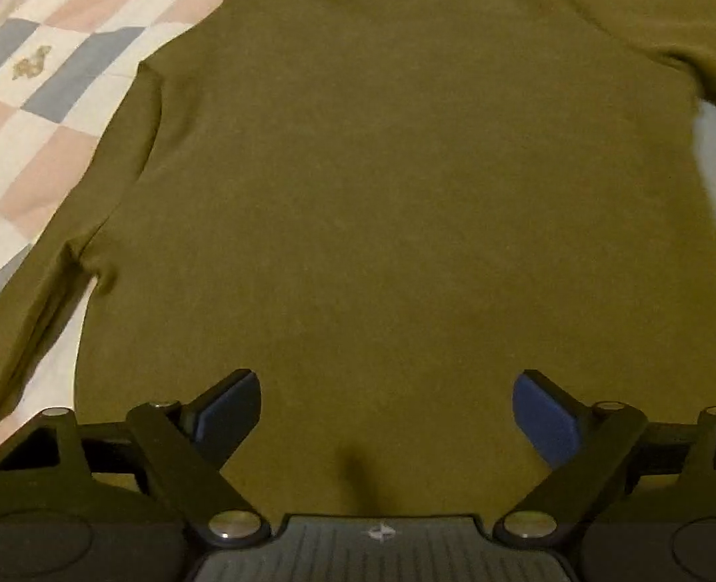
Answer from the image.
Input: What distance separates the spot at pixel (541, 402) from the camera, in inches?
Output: 4.3 inches
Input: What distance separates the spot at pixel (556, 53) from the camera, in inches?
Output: 8.3 inches
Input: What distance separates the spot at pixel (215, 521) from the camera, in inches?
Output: 2.3 inches
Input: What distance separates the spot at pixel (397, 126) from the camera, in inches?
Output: 9.4 inches
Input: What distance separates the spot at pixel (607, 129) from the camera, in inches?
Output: 7.7 inches
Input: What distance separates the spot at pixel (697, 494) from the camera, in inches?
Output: 2.2 inches
